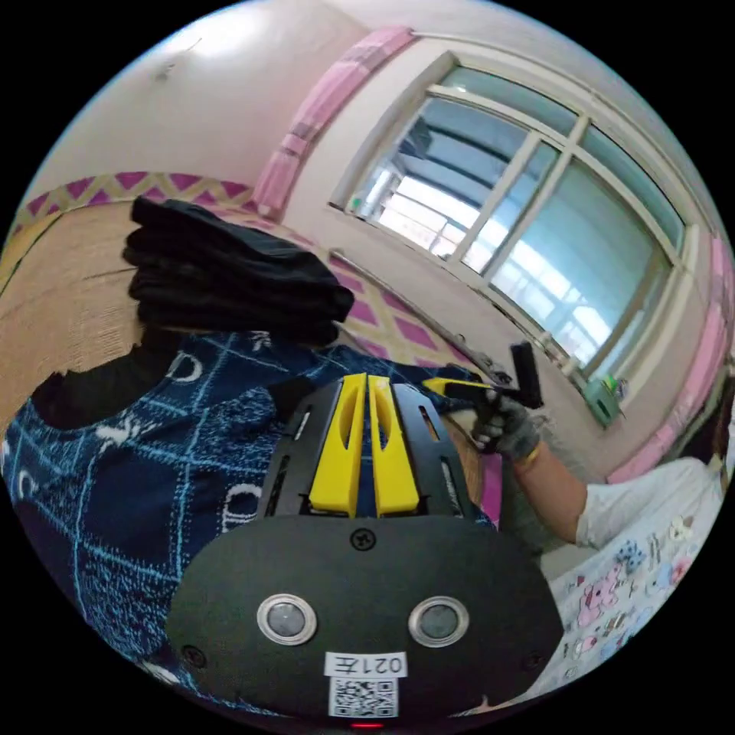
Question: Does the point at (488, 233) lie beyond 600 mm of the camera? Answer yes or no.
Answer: yes

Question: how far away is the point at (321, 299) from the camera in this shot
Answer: 335 mm

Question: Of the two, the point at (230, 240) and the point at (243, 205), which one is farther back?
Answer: the point at (243, 205)

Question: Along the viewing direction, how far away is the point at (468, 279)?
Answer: 1007 mm

